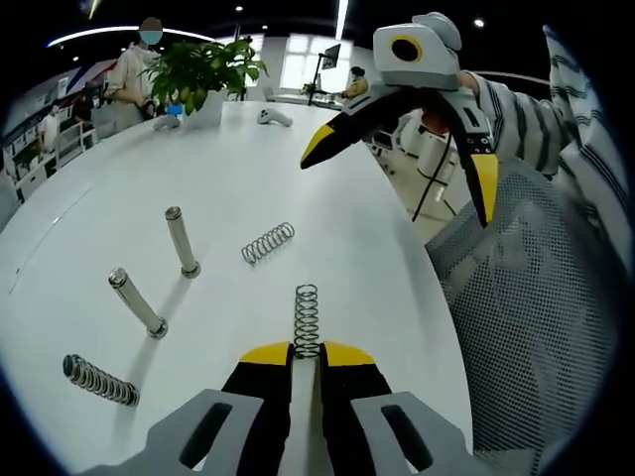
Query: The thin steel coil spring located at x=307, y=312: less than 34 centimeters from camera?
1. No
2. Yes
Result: 2
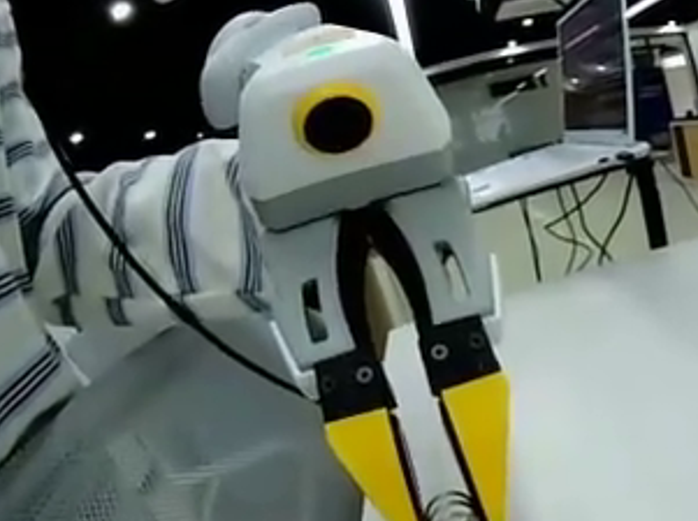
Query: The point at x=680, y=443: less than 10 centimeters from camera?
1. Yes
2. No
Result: 2
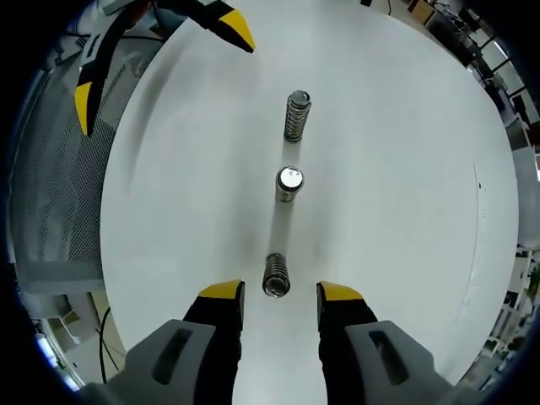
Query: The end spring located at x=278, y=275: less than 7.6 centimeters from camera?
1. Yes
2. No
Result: 2
